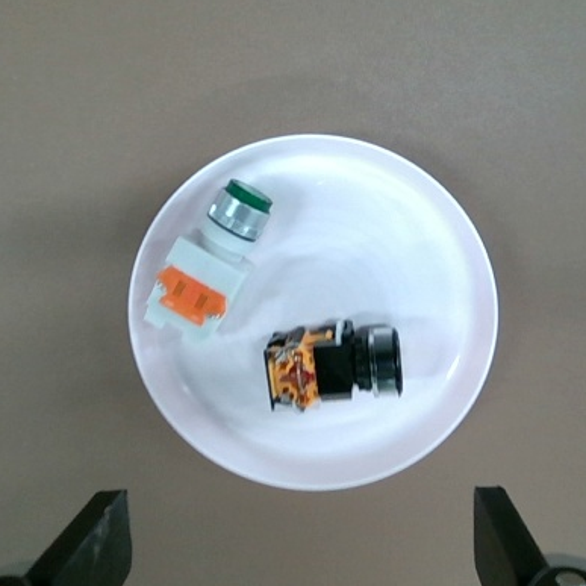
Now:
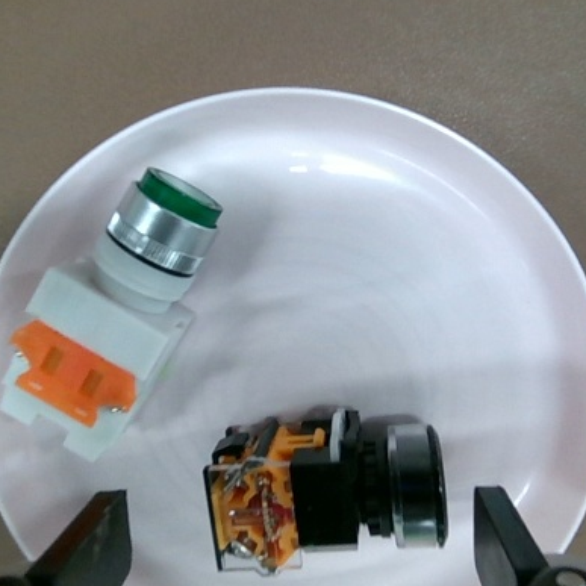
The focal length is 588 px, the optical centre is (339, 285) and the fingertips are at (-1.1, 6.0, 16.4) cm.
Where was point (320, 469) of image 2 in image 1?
[330, 349]
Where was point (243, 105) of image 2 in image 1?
[284, 143]
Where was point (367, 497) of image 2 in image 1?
[356, 365]
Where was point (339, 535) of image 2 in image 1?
[342, 387]
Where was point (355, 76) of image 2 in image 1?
[348, 121]
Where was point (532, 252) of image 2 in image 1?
[453, 226]
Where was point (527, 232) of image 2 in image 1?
[449, 215]
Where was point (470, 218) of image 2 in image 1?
[417, 207]
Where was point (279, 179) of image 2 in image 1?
[305, 184]
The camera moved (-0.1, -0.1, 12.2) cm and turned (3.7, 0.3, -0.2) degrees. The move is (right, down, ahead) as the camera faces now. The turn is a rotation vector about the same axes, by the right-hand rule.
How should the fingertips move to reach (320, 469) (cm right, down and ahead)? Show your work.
Same point in image 1: (330, 349)
Lens distortion: small
Corrected for the turn = (330, 349) rotated by (-3.7, -0.3, 0.2) degrees = (327, 388)
Parallax in y = 388 − 469 = -81 px
Pixels from centre = 388 − 285 = 103 px
Depth = (focal length × move down − pixels from centre × move ahead) ÷ parallax = (588 × (-0.1) − 103 × 12.2) ÷ (-81) = (-58.8 − 1256.6) ÷ (-81) = -1315.4 ÷ (-81) = 16.2 cm
Right of the camera = (x − centre x) × depth ÷ focal length = (320 − 339) × 16.2 ÷ 588 = -0.5 cm
Down from the camera = (y − centre y) × depth ÷ focal length = (469 − 285) × 16.2 ÷ 588 = 5.1 cm
Offset = (right, down, depth) − fingertips = (-0.5, 5.1, 16.2) − (-1.1, 6.0, 16.4) = (0.6, -0.9, -0.2) cm
Would the fingertips close on that exact spot? yes
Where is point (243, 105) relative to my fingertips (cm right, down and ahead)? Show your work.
Same point in image 1: (284, 143)
Lens distortion: small
Corrected for the turn = (284, 143) rotated by (-3.7, -0.3, 0.2) degrees = (282, 182)
Parallax in y = 182 − 105 = 77 px
Pixels from centre = 182 − 285 = -103 px
Depth = (focal length × move down − pixels from centre × move ahead) ÷ parallax = (588 × (-0.1) − (-103) × 12.2) ÷ 77 = (-58.8 − (-1256.6)) ÷ 77 = 1197.8 ÷ 77 = 15.6 cm
Right of the camera = (x − centre x) × depth ÷ focal length = (243 − 339) × 15.6 ÷ 588 = -2.5 cm
Down from the camera = (y − centre y) × depth ÷ focal length = (105 − 285) × 15.6 ÷ 588 = -4.8 cm
Offset = (right, down, depth) − fingertips = (-2.5, -4.8, 15.6) − (-1.1, 6.0, 16.4) = (-1.4, -10.8, -0.8) cm
Would the fingertips close on that exact spot? no
